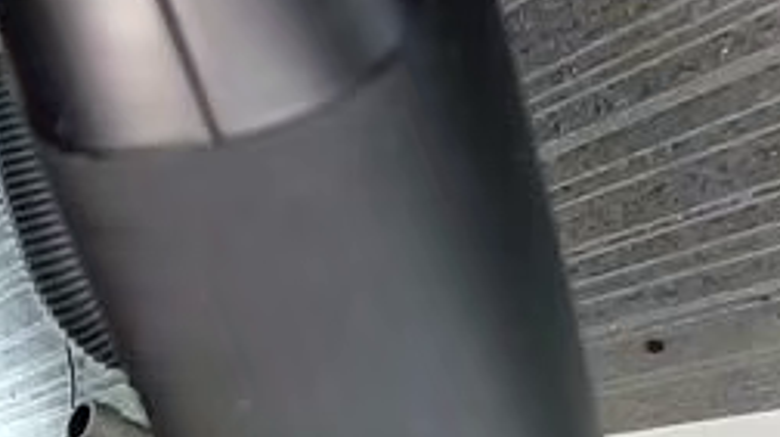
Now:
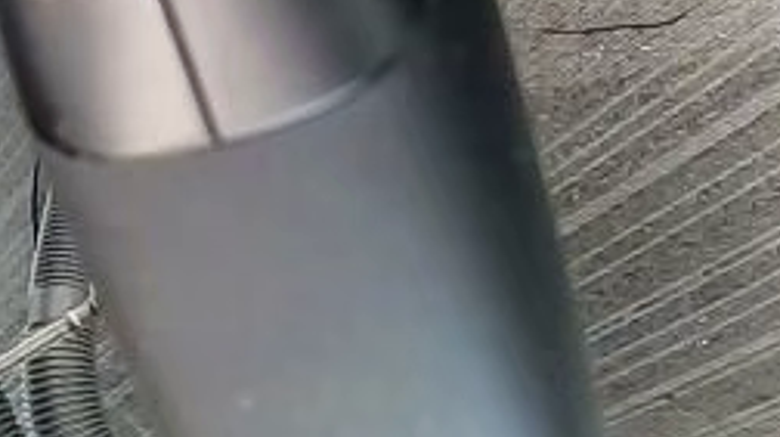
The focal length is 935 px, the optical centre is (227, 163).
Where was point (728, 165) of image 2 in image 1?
out of view
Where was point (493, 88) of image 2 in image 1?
on the gripper
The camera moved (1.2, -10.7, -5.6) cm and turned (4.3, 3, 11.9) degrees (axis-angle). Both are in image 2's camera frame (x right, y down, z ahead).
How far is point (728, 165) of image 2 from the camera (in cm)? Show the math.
In image 1: out of view, so can't triangulate
Depth by eye: about 58.9 cm
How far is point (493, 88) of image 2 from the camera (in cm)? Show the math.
In image 1: it moves with the camera, so can't triangulate
Depth by eye: about 5.3 cm
